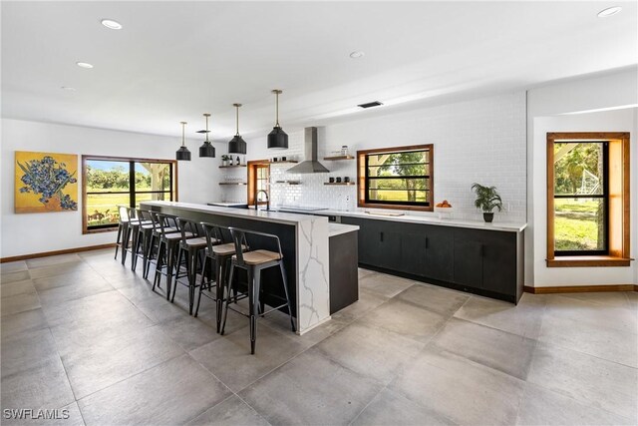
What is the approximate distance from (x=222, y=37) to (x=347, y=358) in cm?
282

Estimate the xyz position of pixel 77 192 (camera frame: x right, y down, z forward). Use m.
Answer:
(-4.87, -0.42, 6.39)

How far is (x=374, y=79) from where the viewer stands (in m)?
3.62

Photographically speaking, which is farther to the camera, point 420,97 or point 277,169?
point 277,169

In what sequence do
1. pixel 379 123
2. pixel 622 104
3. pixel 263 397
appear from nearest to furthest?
pixel 263 397
pixel 622 104
pixel 379 123

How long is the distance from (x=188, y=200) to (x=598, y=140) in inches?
317

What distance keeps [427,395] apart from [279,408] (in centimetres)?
99

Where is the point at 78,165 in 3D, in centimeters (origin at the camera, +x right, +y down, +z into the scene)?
(-483, -96, 636)

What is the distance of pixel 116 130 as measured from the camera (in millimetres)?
6754

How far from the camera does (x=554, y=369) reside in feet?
7.97

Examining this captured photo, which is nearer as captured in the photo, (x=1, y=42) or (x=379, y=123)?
(x=1, y=42)

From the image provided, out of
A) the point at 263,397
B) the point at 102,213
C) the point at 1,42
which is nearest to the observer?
the point at 263,397

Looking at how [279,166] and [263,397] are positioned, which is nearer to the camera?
[263,397]

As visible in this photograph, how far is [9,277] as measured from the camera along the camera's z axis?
15.6 feet

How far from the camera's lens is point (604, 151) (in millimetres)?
4289

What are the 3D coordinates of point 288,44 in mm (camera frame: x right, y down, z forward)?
(-264, -1460, 2750)

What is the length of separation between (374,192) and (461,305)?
108 inches

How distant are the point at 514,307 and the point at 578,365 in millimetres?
1187

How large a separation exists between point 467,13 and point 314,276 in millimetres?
2479

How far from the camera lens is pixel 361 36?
261cm

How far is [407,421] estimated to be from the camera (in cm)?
191

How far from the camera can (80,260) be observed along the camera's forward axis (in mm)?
5770

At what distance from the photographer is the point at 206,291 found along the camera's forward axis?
4137 millimetres
